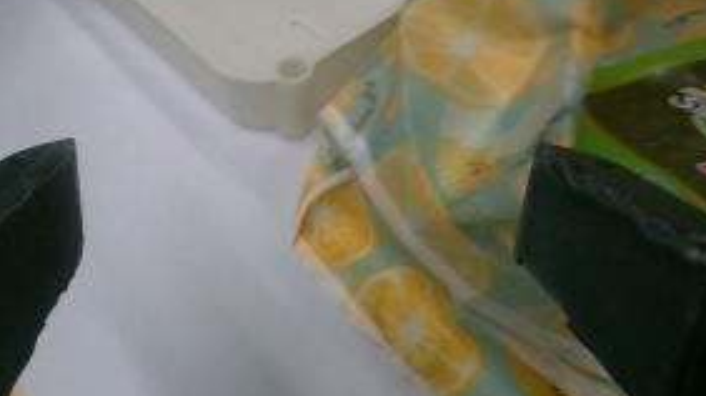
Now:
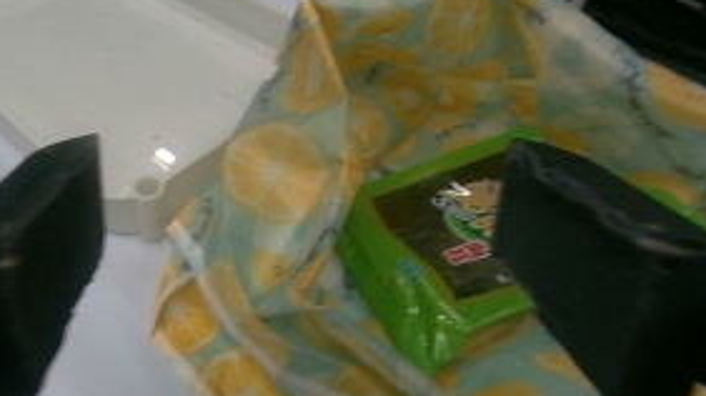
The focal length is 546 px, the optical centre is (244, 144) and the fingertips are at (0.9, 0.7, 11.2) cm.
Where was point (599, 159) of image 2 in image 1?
out of view
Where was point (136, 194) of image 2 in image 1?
[278, 76]
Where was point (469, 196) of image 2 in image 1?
out of view
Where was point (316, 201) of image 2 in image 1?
[530, 80]
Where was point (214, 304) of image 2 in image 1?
[384, 207]
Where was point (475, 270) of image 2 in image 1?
out of view
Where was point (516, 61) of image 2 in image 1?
out of view
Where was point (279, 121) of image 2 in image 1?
out of view
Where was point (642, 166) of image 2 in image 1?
out of view
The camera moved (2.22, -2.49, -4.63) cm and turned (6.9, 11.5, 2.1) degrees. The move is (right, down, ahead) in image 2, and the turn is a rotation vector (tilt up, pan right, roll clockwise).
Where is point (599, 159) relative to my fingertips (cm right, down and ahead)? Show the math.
In image 1: out of view, so can't triangulate
Estimated depth ≈ 30.0 cm
Right of the camera ≈ 19.7 cm
Down from the camera ≈ 0.8 cm
From the fingertips = (right, down, depth) − fingertips = (19.7, 0.8, 30.0) − (0.9, 0.7, 11.2) = (18.8, 0.1, 18.8) cm
Would closing now pinch that exact spot? no
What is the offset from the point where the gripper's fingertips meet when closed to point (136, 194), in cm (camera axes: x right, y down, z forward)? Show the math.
In image 1: (278, 76)
Lens distortion: small
Without the rotation = (278, 76) rotated by (-6.9, -11.5, -2.1) degrees = (167, 143)
Disparity in y = 143 − 194 = -51 px
Pixels from centre = 143 − 144 = -1 px
Depth = (focal length × move down − pixels from centre × move ahead) ÷ disparity = (546 × (-2.49) − (-1) × (-4.63)) ÷ (-51) = (-1359.54 − 4.63) ÷ (-51) = -1364.17 ÷ (-51) = 26.7 cm
Right of the camera = (x − centre x) × depth ÷ focal length = (136 − 244) × 26.7 ÷ 546 = -5.3 cm
Down from the camera = (y − centre y) × depth ÷ focal length = (194 − 144) × 26.7 ÷ 546 = 2.4 cm
From the fingertips = (right, down, depth) − fingertips = (-5.3, 2.4, 26.7) − (0.9, 0.7, 11.2) = (-6.2, 1.7, 15.5) cm
Would closing now pinch that exact spot? no
